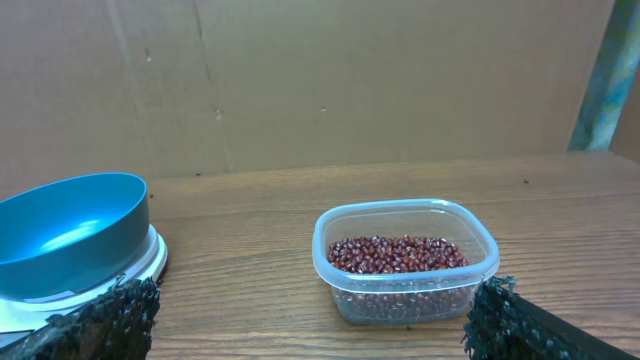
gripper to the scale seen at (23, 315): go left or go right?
left

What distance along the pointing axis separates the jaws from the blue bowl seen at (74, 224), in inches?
10.3 inches

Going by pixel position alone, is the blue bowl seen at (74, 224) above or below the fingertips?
above

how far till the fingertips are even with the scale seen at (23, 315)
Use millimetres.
150 millimetres

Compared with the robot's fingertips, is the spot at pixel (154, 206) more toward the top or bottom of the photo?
top

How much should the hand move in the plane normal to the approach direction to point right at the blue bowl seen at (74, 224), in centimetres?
29.9 centimetres left and 14.4 centimetres down

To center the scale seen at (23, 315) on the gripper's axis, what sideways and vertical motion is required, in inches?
11.0 inches left and 6.9 inches down

